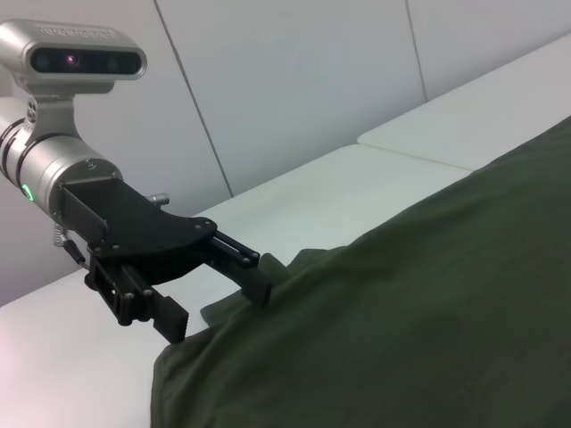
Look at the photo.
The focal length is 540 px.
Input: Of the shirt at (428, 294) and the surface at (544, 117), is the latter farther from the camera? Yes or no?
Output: yes
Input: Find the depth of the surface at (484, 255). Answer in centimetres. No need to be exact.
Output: 49 centimetres
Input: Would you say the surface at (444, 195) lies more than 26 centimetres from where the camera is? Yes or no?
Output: yes
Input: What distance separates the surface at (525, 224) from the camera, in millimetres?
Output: 516 millimetres
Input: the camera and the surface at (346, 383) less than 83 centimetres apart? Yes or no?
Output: yes
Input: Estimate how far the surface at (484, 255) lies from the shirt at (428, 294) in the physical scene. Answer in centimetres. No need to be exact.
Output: 7 centimetres
